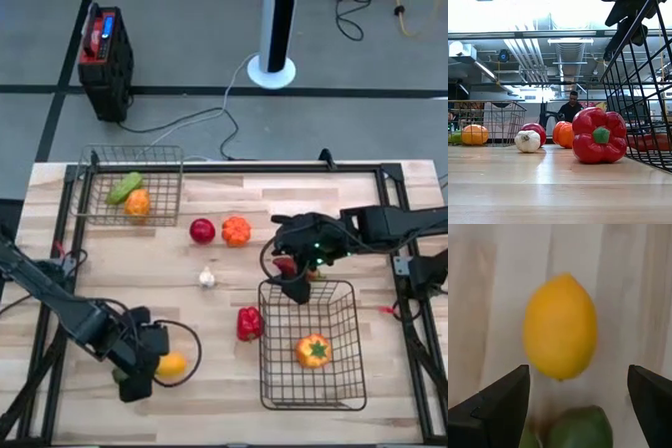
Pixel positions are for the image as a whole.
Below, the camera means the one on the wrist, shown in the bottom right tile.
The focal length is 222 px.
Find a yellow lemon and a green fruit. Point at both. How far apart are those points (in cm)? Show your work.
Yellow lemon: at (560, 327), depth: about 14.4 cm
Green fruit: at (578, 429), depth: about 16.4 cm
Difference in the image plane: about 7.6 cm
Depth difference = 16.4 - 14.4 = 2.0 cm
Total distance = sqrt(difference in the image plane^2 + depth difference^2) = sqrt(7.6^2 + 2.0^2) = 7.9 cm
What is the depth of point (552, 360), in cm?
14.7
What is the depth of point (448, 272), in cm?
18.0
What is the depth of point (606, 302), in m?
0.205
